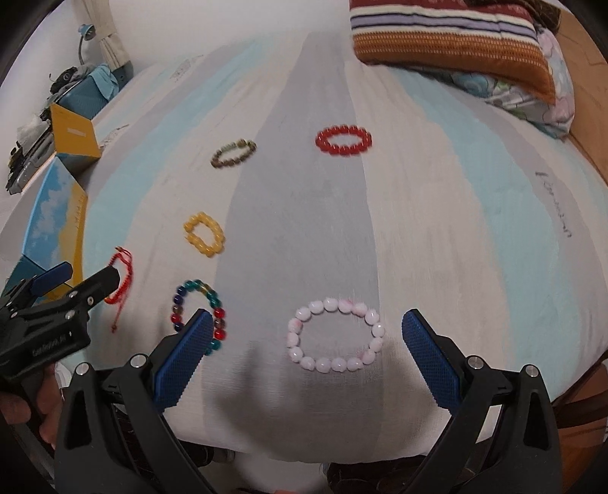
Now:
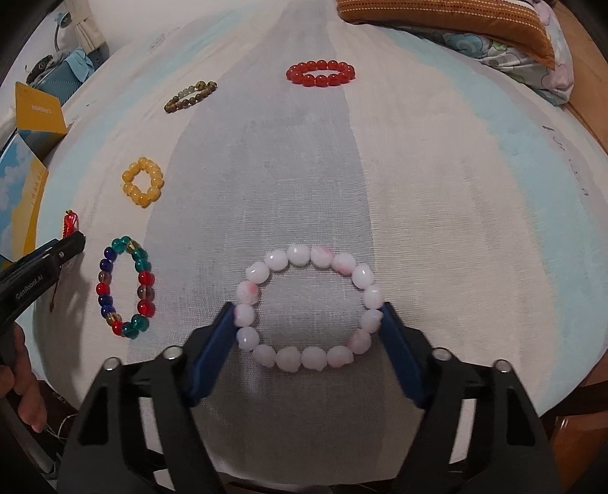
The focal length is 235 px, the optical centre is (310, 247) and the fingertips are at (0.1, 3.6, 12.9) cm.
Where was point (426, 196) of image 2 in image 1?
[418, 261]
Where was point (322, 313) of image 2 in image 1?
[345, 338]
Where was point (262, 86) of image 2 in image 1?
[295, 151]
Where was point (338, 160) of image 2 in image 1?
[357, 232]
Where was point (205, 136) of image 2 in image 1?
[254, 201]
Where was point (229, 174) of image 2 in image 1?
[278, 239]
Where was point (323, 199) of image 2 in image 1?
[346, 264]
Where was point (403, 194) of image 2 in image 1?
[402, 259]
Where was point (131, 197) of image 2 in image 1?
[196, 246]
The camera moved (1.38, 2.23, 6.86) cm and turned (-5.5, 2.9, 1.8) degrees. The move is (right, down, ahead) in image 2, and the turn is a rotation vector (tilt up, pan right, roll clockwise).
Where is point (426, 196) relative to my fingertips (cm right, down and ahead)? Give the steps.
In image 1: (418, 261)
Lens distortion: too large to triangulate
Depth by eye ≈ 13.6 cm
Right of the camera ≈ 7.5 cm
Down from the camera ≈ -3.3 cm
From the fingertips = (right, down, depth) - fingertips = (7.5, -3.3, 13.6) - (0.1, 3.6, 12.9) = (7.4, -6.9, 0.7) cm
Would the fingertips close on that exact spot? no
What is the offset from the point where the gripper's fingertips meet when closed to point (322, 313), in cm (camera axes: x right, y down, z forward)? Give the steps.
In image 1: (345, 338)
Lens distortion: too large to triangulate
Depth by eye ≈ 11.1 cm
Right of the camera = (x - centre x) * depth / focal length = (322 - 310) * 11.1 / 235 = 0.6 cm
Down from the camera = (y - centre y) * depth / focal length = (313 - 247) * 11.1 / 235 = 3.1 cm
From the fingertips = (right, down, depth) - fingertips = (0.6, 3.1, 11.1) - (0.1, 3.6, 12.9) = (0.5, -0.5, -1.8) cm
Would the fingertips close on that exact spot? yes
